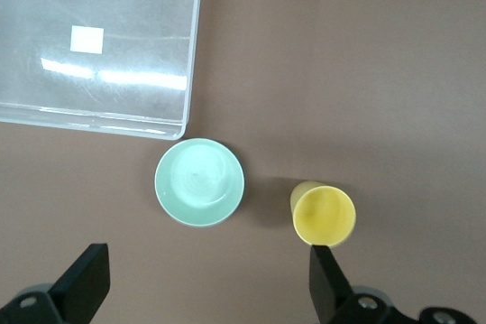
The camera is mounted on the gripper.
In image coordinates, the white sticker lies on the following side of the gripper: left.
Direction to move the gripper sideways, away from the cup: left.
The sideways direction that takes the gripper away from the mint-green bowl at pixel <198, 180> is right.
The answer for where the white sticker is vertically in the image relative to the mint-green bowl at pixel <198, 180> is up.
